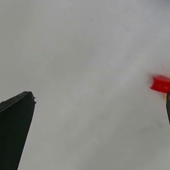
If you measured straight from the loose red-and-orange lego near (x=166, y=84) to the spot at pixel (x=138, y=44) with a ruler, what would you get?
[A] 12.6 cm
[B] 6.1 cm
B

Tell me the distance from the camera to the spot at pixel (x=159, y=9).
[A] 52.7 cm
[B] 25.5 cm
[C] 6.0 cm
[D] 12.4 cm
B

Guess how far the loose red-and-orange lego near (x=166, y=84) is from the lens.
[A] 5.0 cm
[B] 8.8 cm
[C] 15.4 cm
[D] 27.0 cm
D

If I'm looking through this camera, how far away is the spot at pixel (x=138, y=44)?
[A] 18.2 cm
[B] 27.9 cm
[C] 11.8 cm
B

What distance separates the spot at pixel (x=39, y=126) from the spot at pixel (x=7, y=90)?
[A] 14.0 cm
[B] 7.7 cm
B

How far back from the lens is the spot at pixel (x=79, y=41)?
[A] 30.4 cm
[B] 65.4 cm
A

From where this photo was taken, how far away is the spot at pixel (x=65, y=115)?
[A] 56.0 cm
[B] 35.7 cm
B

In this picture, how far from the camera is the spot at pixel (x=39, y=126)?
[A] 59.8 cm
[B] 38.3 cm
B

